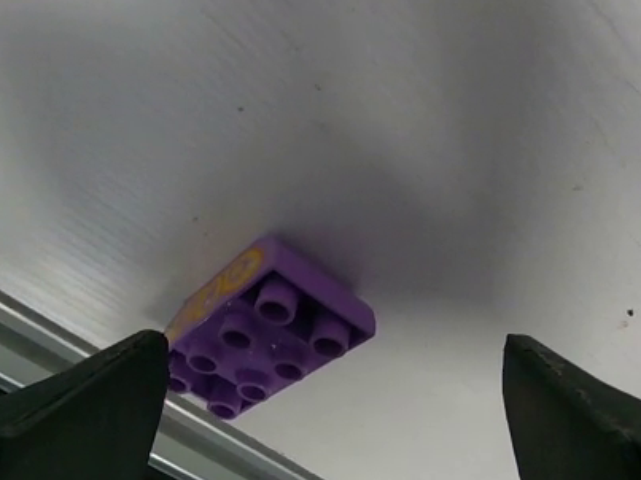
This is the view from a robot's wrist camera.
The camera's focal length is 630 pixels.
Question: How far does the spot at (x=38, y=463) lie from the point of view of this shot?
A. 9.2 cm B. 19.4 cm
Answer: A

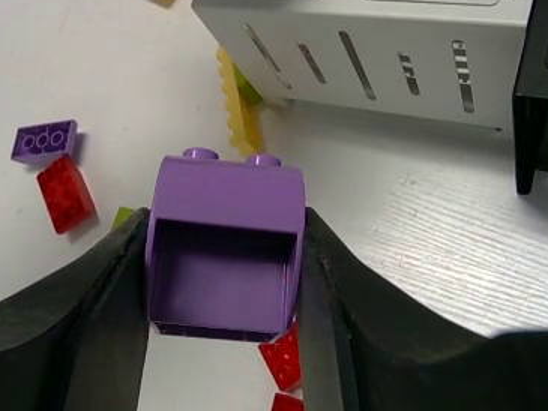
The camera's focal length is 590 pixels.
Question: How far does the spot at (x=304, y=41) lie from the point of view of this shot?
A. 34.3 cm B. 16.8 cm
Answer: A

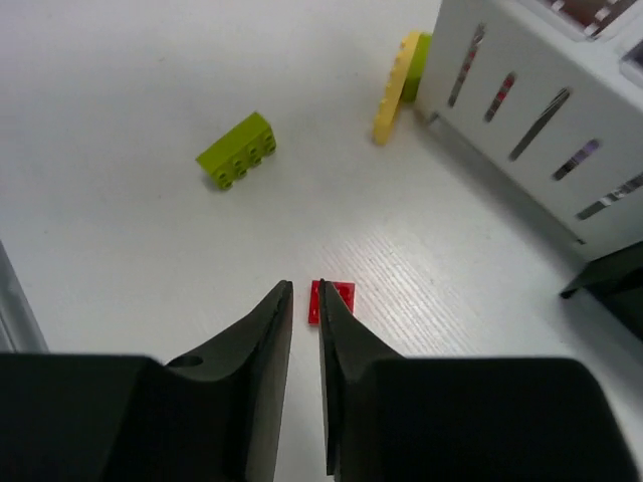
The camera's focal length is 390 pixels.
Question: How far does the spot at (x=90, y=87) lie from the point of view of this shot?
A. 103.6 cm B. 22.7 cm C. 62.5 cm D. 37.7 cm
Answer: D

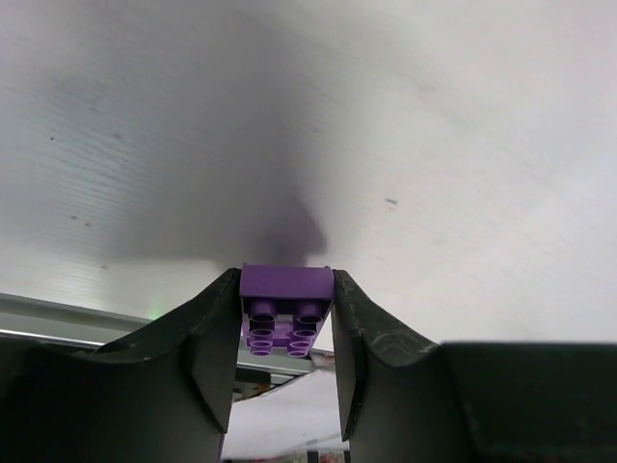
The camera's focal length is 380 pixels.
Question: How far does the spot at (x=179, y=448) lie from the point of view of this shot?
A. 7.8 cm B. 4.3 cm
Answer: A

